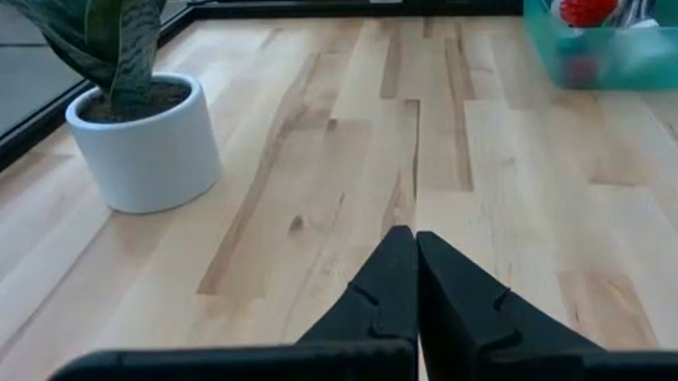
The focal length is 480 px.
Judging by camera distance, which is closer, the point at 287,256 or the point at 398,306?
the point at 398,306

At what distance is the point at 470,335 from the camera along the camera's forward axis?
63 millimetres

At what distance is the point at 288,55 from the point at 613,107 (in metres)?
0.336

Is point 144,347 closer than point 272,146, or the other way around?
point 144,347

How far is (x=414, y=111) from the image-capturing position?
1.368 feet

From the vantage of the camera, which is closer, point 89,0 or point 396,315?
point 396,315

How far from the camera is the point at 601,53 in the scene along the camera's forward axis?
1.389ft

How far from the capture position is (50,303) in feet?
0.979

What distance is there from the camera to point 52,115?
470 mm

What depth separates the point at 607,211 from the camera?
299 millimetres

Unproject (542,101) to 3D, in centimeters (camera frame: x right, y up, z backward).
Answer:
(18.2, 7.9, -40.9)

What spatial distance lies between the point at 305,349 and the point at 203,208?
0.324 metres

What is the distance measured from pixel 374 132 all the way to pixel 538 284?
0.188 m

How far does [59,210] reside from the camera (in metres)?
0.367

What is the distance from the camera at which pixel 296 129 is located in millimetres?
415

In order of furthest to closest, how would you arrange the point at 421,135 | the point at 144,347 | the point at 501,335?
the point at 421,135 → the point at 144,347 → the point at 501,335

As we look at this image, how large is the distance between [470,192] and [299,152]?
14.1 cm

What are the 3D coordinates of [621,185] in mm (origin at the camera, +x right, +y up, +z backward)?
(196, 3, -316)

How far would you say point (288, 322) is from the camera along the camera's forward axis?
10.55 inches

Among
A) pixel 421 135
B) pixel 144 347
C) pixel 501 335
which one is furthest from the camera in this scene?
pixel 421 135

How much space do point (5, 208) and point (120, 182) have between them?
0.099 metres

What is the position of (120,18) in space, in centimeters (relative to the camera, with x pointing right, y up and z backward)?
(-14.2, 11.3, -31.8)

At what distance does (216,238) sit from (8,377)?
0.415 feet
